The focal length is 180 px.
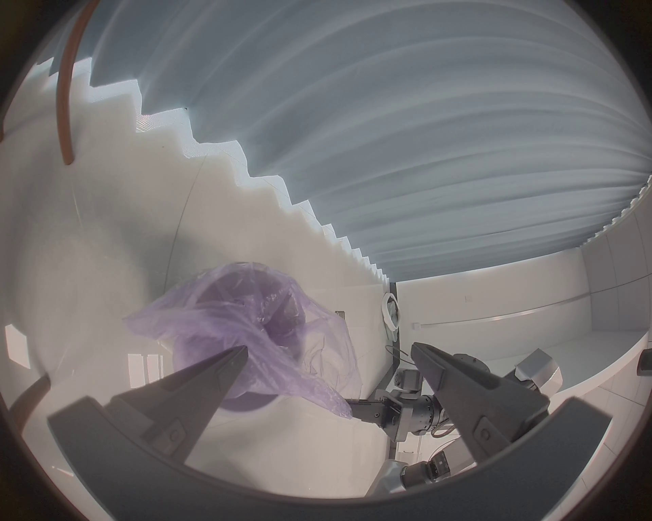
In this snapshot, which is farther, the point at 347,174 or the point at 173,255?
the point at 347,174

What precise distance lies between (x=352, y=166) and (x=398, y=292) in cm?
190.0

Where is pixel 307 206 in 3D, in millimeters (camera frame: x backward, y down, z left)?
(-800, -257, 88)

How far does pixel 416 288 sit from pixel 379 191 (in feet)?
5.641

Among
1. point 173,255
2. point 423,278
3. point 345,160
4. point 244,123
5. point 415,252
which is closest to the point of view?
point 173,255

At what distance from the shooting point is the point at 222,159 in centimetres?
45.7

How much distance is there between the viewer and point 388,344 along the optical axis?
1.787m

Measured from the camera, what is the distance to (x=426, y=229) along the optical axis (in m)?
0.879

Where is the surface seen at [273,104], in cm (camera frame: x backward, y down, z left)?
(-34.1, -39.4, 13.1)

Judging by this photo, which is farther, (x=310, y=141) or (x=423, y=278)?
(x=423, y=278)

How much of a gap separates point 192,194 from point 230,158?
20.1 centimetres

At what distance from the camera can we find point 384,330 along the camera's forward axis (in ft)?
5.668

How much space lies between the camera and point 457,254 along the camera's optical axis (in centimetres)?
121.4

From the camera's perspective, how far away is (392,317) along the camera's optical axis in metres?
1.786

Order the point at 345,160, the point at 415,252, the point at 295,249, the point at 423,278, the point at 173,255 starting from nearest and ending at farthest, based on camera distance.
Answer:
the point at 173,255, the point at 345,160, the point at 295,249, the point at 415,252, the point at 423,278

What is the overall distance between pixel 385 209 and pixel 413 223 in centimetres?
19.4

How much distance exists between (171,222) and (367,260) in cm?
137.4

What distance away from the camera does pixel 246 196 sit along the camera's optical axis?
1.740ft

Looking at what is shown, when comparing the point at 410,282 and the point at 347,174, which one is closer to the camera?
the point at 347,174

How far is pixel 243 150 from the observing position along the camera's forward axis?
0.478 meters

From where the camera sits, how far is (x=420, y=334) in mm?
1854

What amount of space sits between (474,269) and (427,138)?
6.050 feet

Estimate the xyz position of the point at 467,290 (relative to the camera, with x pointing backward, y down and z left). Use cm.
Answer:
(-166.9, 33.7, -161.5)
